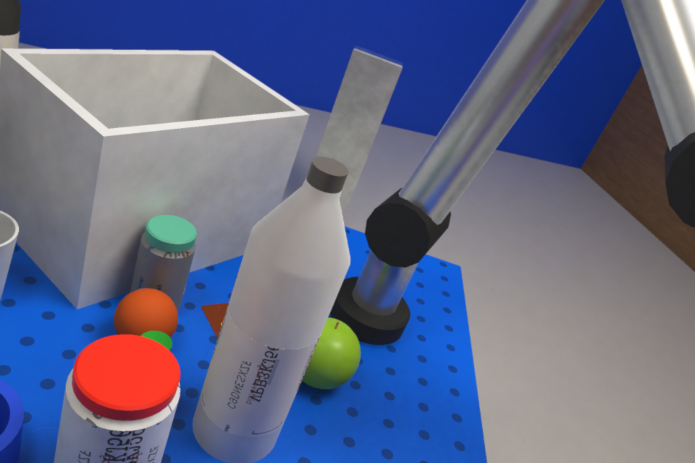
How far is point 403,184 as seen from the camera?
2944 mm

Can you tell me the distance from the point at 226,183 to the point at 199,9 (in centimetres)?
243.9

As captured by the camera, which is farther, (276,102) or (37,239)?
(276,102)

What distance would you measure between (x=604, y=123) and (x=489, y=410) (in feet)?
8.983

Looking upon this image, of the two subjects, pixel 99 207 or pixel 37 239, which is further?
pixel 37 239

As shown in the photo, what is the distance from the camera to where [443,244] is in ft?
8.435

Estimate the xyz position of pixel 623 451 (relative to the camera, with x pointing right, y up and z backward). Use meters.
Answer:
(0.818, -0.653, -1.850)

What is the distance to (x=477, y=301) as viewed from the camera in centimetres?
228.5

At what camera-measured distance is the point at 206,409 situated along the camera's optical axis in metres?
0.590

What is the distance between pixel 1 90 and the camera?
2.303 feet

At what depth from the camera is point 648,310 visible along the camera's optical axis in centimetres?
269.2

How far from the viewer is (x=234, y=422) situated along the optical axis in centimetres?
57.6

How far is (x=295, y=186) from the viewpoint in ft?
8.402

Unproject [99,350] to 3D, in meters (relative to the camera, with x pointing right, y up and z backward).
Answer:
(-0.190, -0.091, -0.479)

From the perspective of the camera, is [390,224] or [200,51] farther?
[200,51]

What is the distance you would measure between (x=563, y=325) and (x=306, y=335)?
2018 mm

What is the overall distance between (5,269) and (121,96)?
28.3cm
